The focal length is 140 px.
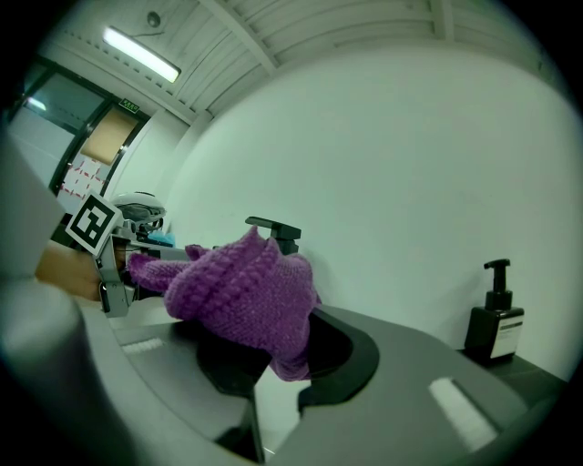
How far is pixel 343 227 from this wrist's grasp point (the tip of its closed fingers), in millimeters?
185

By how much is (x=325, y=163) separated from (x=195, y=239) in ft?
2.04

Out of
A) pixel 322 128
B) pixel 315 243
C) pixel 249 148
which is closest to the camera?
pixel 315 243

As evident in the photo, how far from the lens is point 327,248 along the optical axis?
0.832 feet

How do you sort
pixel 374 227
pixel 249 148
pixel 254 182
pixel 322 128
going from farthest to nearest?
pixel 249 148 → pixel 254 182 → pixel 322 128 → pixel 374 227

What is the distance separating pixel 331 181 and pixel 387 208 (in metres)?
0.13

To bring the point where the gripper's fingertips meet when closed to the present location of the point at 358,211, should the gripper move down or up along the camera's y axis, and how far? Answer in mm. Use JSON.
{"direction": "up", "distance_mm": 91}

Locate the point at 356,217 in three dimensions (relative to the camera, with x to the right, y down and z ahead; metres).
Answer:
(0.119, -0.028, 0.241)

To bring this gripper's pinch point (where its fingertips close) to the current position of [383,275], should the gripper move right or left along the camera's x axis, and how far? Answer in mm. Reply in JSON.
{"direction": "right", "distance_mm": 154}

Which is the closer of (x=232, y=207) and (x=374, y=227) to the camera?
(x=374, y=227)

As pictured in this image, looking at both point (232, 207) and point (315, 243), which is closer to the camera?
point (315, 243)

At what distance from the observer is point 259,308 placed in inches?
2.37

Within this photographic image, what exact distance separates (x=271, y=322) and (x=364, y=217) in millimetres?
234

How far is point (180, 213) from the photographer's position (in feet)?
2.69

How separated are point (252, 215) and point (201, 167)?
83.6 cm

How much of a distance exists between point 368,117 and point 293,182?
27.9 cm

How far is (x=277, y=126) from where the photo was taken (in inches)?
19.00

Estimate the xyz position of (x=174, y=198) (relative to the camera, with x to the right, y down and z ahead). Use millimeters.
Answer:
(-1187, -335, 1121)

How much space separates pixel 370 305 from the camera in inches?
7.43

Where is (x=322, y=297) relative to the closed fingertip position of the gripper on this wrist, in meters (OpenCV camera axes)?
(0.061, 0.066, 0.127)

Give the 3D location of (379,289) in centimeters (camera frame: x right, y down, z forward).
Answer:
(13.9, 9.3, 18.9)

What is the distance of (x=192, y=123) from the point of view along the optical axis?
1.55m

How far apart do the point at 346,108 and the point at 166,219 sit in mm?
1664

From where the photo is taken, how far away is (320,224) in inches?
10.80

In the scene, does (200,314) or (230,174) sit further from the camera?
(230,174)

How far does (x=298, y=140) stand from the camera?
38.6cm

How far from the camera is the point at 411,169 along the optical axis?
204 mm
